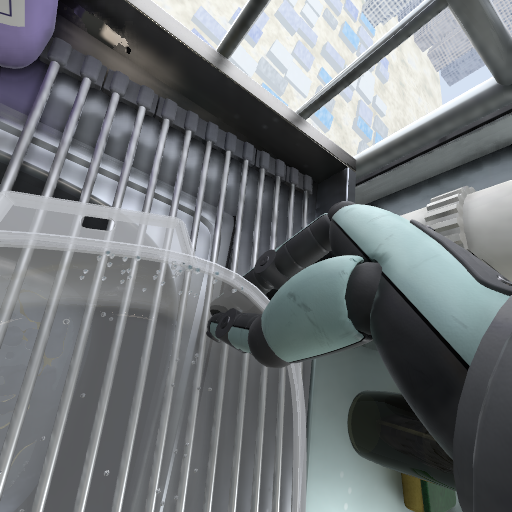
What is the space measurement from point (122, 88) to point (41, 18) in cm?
6.5

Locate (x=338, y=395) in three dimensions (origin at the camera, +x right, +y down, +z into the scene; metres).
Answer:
(0.092, 0.156, 0.345)

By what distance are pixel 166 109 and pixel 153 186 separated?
0.257ft

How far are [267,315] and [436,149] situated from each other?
1.777ft

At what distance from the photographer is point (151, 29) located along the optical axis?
256 mm

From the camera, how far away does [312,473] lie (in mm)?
301

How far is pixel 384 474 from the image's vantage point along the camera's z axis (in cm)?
36.0

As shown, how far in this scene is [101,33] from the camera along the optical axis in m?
0.265

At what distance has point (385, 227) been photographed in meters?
0.086

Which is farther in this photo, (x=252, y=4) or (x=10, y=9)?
(x=252, y=4)

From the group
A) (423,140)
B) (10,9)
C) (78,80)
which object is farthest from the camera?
(423,140)

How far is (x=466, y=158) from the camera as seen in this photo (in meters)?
0.513

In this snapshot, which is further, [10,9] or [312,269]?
[10,9]

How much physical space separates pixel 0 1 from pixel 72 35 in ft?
0.305

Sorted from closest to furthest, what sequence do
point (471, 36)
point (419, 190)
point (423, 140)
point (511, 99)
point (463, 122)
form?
point (471, 36)
point (511, 99)
point (463, 122)
point (423, 140)
point (419, 190)

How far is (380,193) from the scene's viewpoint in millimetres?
633

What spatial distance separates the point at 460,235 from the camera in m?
0.309

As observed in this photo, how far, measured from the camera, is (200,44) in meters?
0.273

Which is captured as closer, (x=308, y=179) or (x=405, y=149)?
(x=308, y=179)

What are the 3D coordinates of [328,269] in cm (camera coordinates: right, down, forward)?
(1.9, 0.4, 8.1)

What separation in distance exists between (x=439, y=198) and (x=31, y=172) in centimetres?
39.7

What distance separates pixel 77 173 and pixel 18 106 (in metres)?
0.059

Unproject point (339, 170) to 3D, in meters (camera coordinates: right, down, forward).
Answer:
(0.102, -0.105, 0.379)
